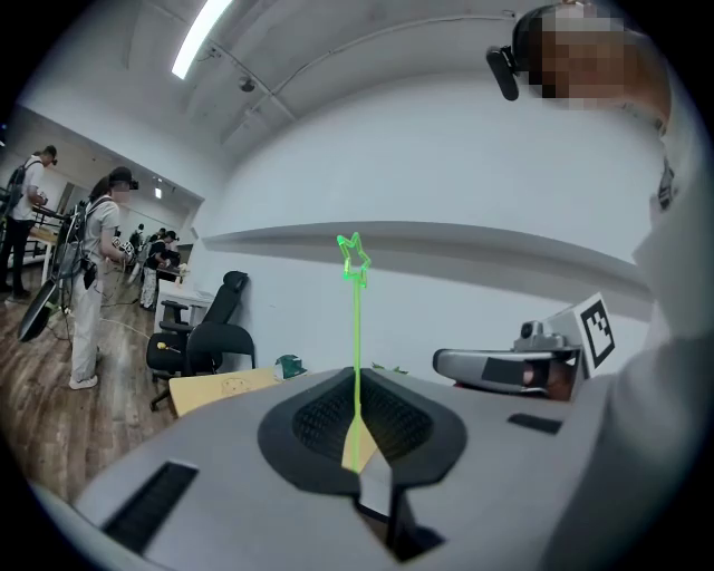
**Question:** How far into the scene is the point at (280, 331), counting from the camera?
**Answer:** 1017 millimeters

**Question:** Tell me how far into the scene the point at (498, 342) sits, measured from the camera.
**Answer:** 509 millimeters

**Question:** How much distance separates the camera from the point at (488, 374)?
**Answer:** 116 millimeters

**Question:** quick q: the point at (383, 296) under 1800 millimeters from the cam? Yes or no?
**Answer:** yes

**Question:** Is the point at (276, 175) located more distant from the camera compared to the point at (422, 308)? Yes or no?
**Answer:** yes

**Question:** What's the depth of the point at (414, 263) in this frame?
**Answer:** 728 millimeters

